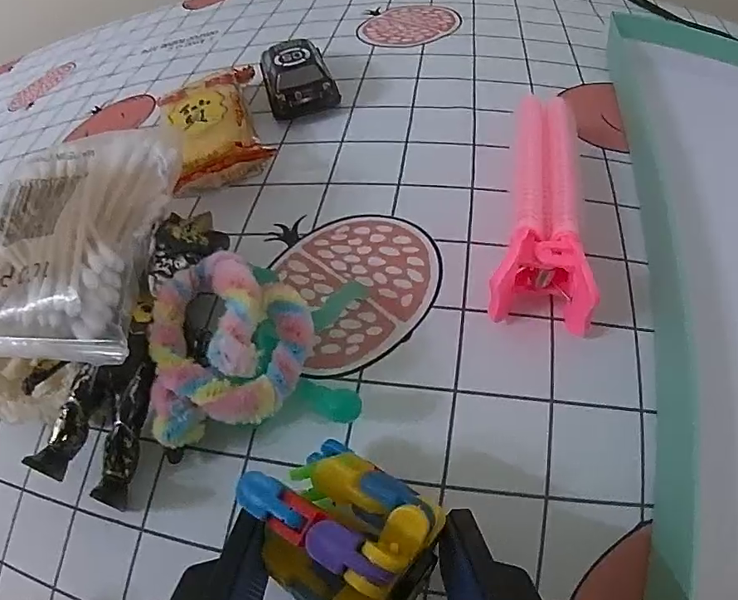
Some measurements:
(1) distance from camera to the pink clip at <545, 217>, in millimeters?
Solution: 156 mm
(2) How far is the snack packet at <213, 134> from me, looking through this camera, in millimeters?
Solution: 206 mm
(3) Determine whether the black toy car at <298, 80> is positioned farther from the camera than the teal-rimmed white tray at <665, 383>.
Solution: yes
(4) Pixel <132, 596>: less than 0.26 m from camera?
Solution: yes
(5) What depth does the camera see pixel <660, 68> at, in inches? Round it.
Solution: 9 in
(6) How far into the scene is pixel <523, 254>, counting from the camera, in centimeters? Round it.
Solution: 15 cm
